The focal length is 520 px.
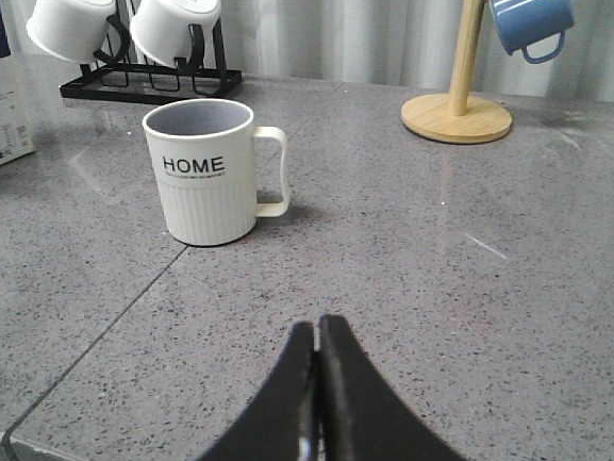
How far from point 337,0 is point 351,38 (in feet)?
0.187

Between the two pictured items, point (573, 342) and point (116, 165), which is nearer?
point (573, 342)

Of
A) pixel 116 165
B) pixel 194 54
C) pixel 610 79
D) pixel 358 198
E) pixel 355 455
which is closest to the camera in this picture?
pixel 355 455

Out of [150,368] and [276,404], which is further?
[150,368]

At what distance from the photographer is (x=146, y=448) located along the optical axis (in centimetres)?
27.2

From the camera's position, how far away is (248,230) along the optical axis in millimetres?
430

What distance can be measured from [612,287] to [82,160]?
1.639ft

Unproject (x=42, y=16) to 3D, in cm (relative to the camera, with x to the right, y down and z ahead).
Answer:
(-32.4, -26.2, 64.2)

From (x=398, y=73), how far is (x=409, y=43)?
0.162ft

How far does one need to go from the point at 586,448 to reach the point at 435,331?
101 mm

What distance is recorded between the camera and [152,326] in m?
0.345

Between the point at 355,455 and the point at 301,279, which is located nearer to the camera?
the point at 355,455

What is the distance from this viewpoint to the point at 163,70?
0.778 m

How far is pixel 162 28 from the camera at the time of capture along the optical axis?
0.606m

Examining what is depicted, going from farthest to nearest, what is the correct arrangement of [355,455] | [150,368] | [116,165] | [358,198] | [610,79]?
[610,79] → [116,165] → [358,198] → [150,368] → [355,455]

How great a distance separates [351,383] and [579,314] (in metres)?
0.315

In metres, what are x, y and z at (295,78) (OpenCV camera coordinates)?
(-0.017, -0.227, 0.777)

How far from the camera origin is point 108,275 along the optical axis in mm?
391

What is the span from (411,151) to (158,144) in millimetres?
290

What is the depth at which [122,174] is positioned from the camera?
527mm

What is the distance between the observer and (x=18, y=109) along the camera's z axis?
0.546 meters

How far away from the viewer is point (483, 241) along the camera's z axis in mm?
420

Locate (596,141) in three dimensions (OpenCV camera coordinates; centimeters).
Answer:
(31.8, -9.8, 57.6)
